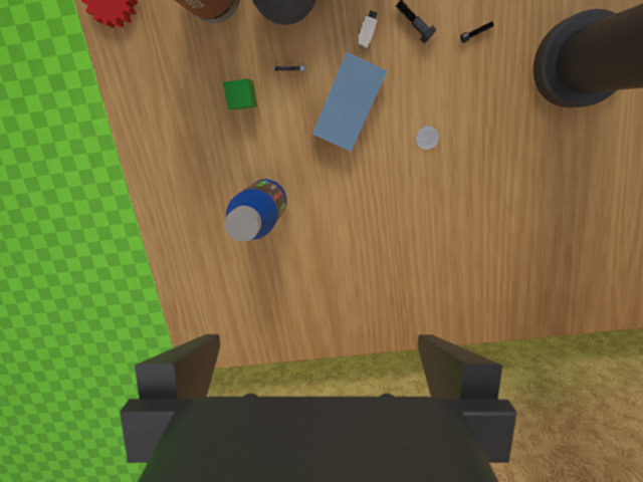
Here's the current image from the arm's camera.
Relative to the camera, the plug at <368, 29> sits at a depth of 391 millimeters.
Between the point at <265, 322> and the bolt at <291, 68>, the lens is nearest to the bolt at <291, 68>.
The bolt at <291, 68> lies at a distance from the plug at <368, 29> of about 87 millimeters.
